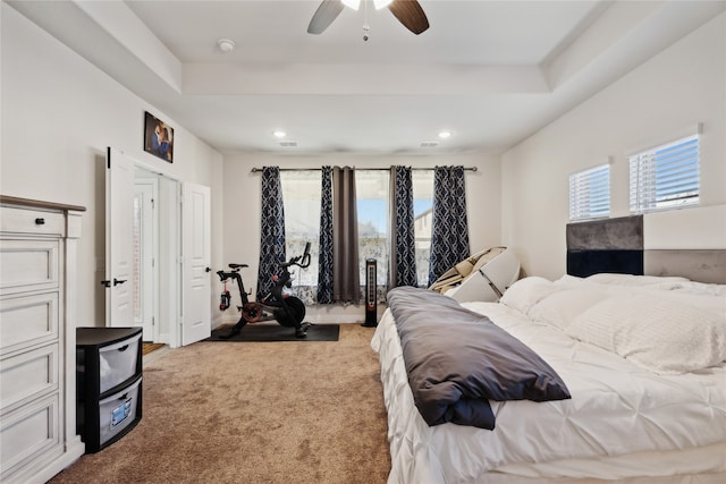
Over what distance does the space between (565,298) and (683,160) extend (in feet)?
3.80

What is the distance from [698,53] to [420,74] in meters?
1.81

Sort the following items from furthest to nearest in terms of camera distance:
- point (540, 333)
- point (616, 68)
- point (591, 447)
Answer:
1. point (616, 68)
2. point (540, 333)
3. point (591, 447)

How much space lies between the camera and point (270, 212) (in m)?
4.41

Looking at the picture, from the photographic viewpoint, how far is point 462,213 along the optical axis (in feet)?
14.7

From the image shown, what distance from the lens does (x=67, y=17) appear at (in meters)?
1.82

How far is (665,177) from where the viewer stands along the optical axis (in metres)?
2.07

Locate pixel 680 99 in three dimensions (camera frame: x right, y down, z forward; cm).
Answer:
(206, -93, 195)

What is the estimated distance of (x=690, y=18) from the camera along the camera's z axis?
5.80 ft

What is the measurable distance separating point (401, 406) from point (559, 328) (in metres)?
1.22

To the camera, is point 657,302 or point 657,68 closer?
point 657,302

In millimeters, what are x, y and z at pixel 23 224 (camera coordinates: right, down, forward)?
(-1575, -79, 1390)

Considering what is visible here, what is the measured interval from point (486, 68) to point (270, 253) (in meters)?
3.45

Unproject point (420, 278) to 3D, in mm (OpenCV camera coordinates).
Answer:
(878, 556, 4594)

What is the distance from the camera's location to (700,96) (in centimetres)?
183

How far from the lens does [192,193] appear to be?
12.0ft

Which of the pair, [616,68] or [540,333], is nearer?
[540,333]

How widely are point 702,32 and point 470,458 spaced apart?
2.74 m

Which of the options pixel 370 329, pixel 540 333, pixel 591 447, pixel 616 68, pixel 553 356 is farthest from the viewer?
pixel 370 329

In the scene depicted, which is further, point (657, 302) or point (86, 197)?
point (86, 197)

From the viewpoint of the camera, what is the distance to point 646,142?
86.4 inches

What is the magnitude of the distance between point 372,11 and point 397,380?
2377 millimetres

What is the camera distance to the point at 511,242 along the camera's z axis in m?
4.37
